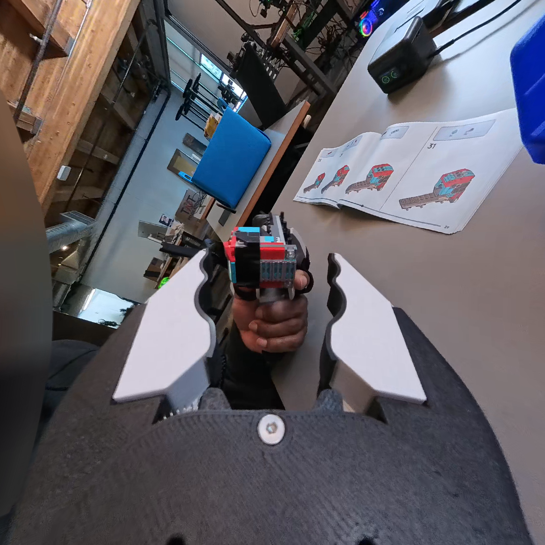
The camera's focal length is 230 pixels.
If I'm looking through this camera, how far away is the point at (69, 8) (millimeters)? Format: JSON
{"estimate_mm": 3115}
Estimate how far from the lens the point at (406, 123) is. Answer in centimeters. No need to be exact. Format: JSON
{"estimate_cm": 30}
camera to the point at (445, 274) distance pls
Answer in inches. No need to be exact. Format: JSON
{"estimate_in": 8}
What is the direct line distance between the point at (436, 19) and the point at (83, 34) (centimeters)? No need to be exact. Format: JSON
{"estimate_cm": 509}
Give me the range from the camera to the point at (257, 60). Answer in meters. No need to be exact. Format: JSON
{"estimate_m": 1.17}
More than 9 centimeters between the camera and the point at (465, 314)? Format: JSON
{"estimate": true}
